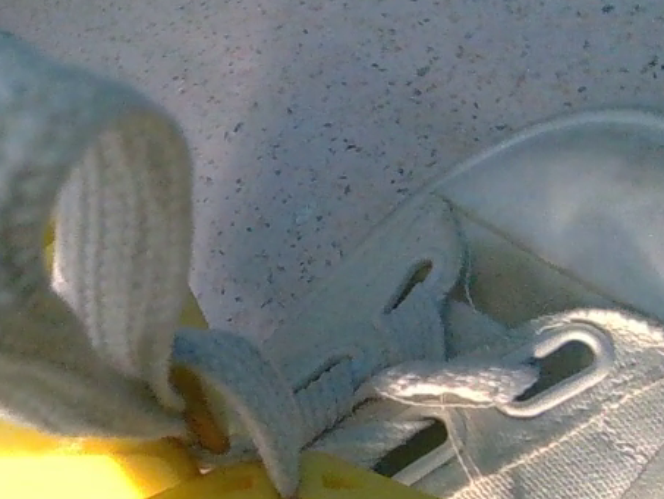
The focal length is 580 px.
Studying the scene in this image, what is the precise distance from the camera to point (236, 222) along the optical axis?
0.238 metres

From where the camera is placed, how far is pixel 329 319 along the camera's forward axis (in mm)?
140

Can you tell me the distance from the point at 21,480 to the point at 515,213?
4.25 inches

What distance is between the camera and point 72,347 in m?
0.058

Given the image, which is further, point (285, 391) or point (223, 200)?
point (223, 200)

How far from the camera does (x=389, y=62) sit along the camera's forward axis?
0.236 meters

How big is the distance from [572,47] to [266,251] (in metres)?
0.129

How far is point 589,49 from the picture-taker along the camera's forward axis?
0.199m

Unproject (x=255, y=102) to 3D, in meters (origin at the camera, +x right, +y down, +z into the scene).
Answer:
(-0.035, -0.067, 0.262)

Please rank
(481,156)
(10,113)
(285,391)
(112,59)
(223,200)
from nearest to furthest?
1. (10,113)
2. (285,391)
3. (481,156)
4. (223,200)
5. (112,59)

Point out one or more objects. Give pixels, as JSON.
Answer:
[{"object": "lace strand", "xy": [249, 410]}]

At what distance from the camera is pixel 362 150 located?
0.734 feet

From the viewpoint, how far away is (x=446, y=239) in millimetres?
137

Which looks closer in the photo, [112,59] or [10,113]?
[10,113]

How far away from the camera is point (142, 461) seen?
0.237ft

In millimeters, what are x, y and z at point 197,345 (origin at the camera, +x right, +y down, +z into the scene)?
(-19, 13, 77)

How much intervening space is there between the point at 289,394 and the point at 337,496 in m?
0.018

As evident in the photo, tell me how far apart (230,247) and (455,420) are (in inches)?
5.58
